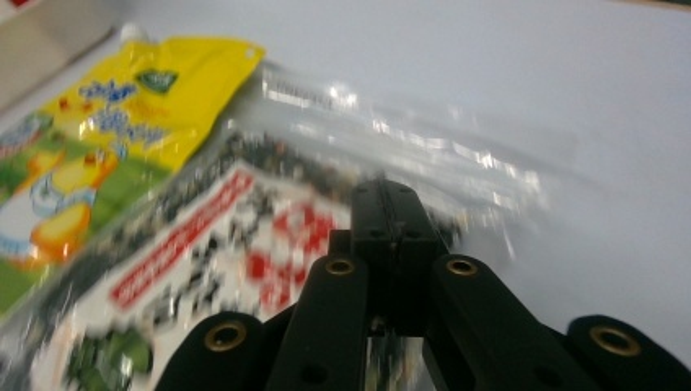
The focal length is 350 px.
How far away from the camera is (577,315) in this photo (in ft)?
0.46

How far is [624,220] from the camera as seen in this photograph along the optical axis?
15.7 centimetres

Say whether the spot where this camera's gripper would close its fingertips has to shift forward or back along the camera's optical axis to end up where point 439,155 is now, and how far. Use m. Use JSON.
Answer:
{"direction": "forward", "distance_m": 0.080}

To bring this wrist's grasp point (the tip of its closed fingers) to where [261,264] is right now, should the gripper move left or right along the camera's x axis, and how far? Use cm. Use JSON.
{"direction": "left", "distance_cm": 4.5}

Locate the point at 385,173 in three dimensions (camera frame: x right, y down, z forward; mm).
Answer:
(22, -12, 191)

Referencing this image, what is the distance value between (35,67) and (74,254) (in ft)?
0.66

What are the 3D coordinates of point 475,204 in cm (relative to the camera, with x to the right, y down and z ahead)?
(6.4, 0.4, 17.3)

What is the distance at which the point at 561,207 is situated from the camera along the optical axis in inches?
6.50

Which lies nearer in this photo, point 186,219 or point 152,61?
point 186,219

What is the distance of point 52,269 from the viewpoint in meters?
0.17

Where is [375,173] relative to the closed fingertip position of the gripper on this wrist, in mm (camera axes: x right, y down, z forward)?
(8, -21, 80)

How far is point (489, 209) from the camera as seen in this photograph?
0.559ft

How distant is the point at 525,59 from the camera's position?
0.726 ft

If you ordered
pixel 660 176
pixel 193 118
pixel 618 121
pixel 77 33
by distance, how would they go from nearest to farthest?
pixel 660 176, pixel 618 121, pixel 193 118, pixel 77 33

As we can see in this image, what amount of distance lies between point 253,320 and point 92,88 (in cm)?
26.8

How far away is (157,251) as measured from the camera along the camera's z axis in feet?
0.54

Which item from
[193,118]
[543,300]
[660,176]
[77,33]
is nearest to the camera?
[543,300]

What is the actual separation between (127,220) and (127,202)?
13mm

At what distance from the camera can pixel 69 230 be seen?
0.18 meters

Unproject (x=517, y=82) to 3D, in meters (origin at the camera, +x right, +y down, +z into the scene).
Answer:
(0.105, -0.069, 0.212)

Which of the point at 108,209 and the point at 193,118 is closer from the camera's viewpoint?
the point at 108,209

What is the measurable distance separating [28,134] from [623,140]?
0.34 meters

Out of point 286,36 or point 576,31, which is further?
point 286,36

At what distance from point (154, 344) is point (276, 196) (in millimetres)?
80

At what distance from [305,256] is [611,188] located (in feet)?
0.48

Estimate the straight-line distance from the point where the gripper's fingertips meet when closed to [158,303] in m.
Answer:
0.10

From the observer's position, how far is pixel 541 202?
0.551ft
